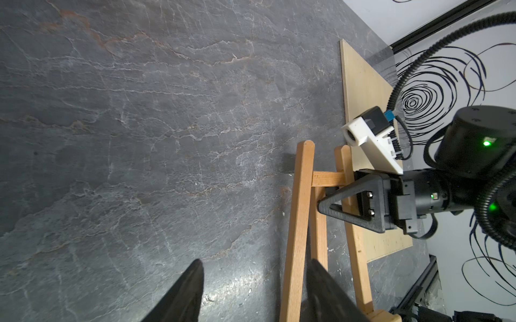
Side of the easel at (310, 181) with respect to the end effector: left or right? Right
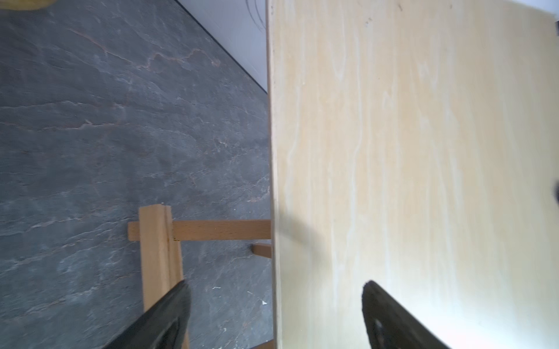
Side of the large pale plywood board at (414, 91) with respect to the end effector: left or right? Right
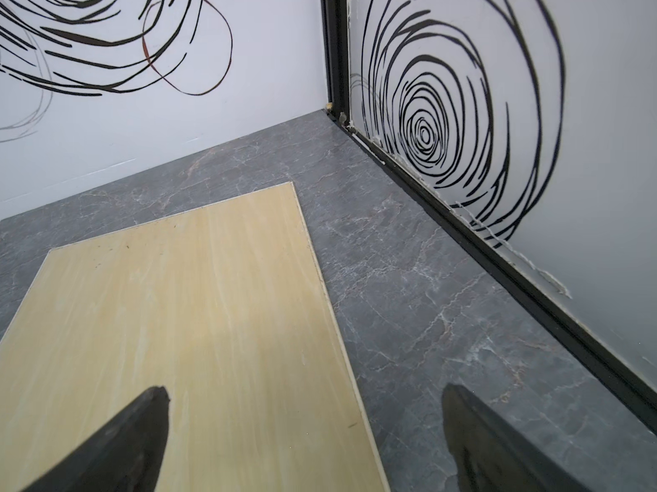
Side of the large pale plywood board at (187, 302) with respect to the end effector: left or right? Left
